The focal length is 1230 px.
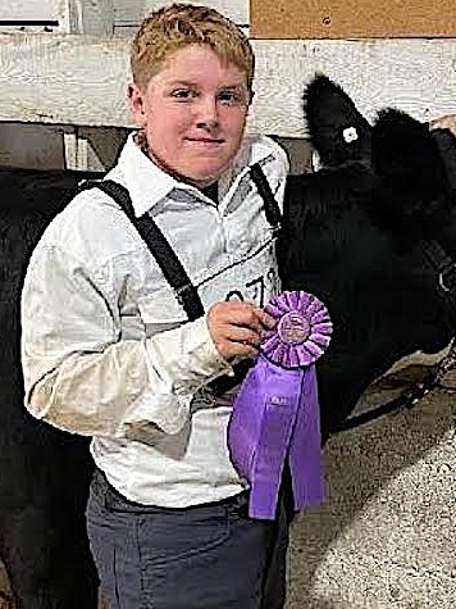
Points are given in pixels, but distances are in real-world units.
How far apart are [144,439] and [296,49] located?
1.15 meters

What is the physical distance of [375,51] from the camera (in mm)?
2612

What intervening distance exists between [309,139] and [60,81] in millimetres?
822

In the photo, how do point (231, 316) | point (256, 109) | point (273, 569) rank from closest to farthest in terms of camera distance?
1. point (231, 316)
2. point (273, 569)
3. point (256, 109)

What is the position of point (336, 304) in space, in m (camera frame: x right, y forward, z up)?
(0.20, 2.23, 0.00)

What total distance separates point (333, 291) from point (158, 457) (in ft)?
1.62

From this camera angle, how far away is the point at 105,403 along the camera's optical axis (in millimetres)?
1767

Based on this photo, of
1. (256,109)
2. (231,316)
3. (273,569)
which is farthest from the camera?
(256,109)

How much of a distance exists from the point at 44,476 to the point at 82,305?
674mm

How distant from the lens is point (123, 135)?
10.4 ft

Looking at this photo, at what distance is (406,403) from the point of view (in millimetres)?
2527

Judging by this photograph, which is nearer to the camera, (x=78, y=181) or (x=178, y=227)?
(x=178, y=227)

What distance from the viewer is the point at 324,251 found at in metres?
2.21

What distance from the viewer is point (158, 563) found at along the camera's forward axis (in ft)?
6.39

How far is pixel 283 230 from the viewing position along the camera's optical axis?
7.13 feet

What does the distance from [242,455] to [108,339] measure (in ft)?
0.87

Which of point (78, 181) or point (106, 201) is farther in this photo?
point (78, 181)

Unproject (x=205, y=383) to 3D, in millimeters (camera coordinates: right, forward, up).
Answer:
(-32, 1771, -114)

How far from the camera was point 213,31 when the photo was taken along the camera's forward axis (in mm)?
1785

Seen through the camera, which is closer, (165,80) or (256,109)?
(165,80)

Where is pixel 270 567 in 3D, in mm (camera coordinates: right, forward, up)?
(75, 2164, -458)

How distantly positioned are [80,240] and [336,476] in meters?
1.34

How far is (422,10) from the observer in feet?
8.55
